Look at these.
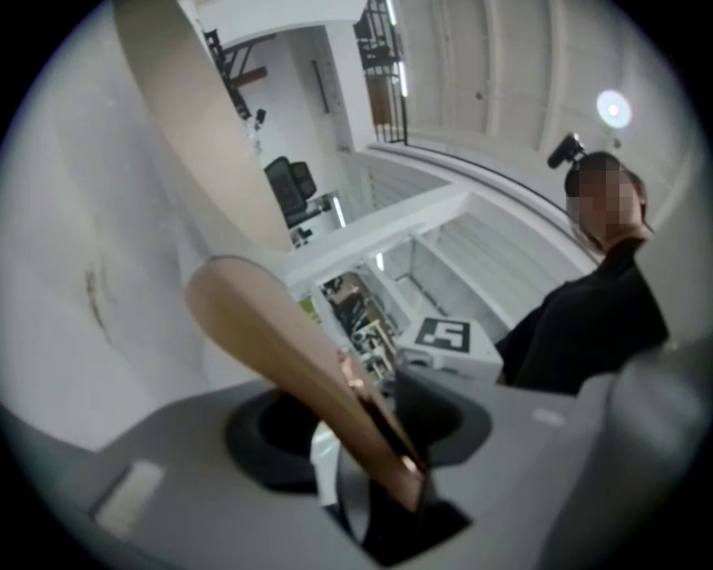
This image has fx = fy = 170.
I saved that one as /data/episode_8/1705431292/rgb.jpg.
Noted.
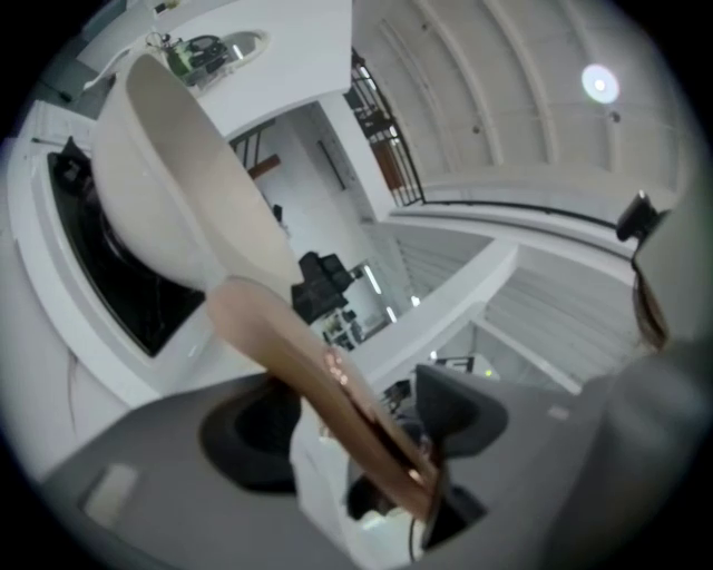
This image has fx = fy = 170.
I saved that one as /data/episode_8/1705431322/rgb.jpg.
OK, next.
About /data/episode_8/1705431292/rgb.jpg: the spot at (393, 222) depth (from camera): 1.15 m
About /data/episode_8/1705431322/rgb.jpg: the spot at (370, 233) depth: 4.17 m
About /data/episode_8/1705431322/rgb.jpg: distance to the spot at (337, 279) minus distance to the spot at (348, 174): -1.59 m
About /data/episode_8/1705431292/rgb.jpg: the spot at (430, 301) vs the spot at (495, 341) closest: the spot at (495, 341)
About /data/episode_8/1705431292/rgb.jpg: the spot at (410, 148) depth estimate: 2.02 m
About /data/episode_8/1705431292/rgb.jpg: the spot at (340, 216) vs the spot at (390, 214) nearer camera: the spot at (390, 214)
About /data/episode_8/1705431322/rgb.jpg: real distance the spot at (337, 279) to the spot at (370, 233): 3.11 m
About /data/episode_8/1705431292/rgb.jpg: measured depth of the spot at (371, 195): 3.53 m
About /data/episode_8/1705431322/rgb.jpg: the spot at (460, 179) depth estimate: 3.57 m
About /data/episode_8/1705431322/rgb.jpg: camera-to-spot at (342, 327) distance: 5.87 m
